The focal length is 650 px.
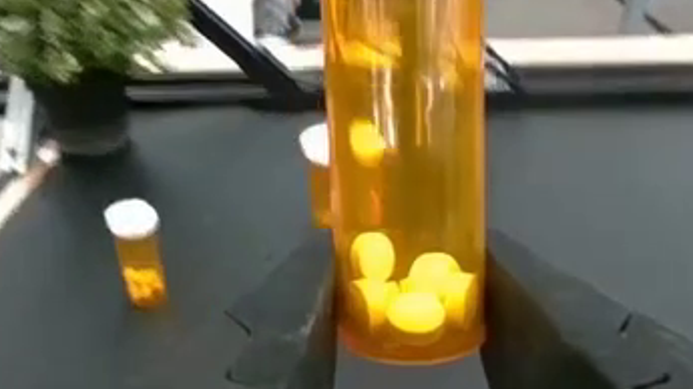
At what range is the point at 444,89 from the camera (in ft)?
0.28

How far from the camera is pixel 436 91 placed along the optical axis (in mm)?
84

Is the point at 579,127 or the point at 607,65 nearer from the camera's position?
the point at 579,127

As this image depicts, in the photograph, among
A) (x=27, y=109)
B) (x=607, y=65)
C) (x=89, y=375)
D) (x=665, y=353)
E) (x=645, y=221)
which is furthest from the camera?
(x=607, y=65)

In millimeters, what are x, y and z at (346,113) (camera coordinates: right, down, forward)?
(0, -11, 87)

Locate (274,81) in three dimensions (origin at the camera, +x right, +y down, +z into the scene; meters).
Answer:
(-0.071, -0.112, 0.634)

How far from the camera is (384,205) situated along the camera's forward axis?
3.48 inches

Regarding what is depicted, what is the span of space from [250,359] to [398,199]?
33 millimetres

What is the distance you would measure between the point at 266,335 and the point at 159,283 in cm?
36.0

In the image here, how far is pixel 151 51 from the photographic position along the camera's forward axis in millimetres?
503

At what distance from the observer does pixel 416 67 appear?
0.08 metres

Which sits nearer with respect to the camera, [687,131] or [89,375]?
[89,375]

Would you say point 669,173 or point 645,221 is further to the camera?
point 669,173

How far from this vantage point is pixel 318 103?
637 mm

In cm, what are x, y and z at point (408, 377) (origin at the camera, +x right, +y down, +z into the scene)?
(3.3, 9.7, 35.7)

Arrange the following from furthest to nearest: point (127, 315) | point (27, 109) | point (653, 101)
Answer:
1. point (653, 101)
2. point (27, 109)
3. point (127, 315)

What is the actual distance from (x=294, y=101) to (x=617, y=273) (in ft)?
1.13

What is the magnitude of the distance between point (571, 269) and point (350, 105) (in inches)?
14.80

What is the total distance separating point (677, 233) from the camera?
45.8 cm

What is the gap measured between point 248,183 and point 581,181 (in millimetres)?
266

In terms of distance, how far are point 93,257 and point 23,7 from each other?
186 mm

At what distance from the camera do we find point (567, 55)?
71.7 centimetres

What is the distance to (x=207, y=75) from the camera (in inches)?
26.65
